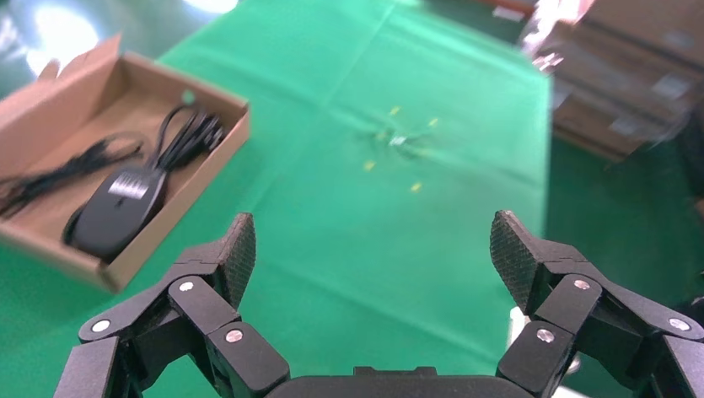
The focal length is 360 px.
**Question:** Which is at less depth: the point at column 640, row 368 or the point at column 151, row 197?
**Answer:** point at column 640, row 368

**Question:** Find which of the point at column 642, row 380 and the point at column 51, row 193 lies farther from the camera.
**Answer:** point at column 51, row 193

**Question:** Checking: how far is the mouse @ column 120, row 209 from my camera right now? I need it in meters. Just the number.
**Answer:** 0.30

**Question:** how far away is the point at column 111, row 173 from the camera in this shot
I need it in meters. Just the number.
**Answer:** 0.32

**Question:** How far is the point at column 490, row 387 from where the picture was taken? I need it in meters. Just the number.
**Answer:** 0.07

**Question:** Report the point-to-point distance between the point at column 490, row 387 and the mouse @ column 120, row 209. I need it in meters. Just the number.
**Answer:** 0.32

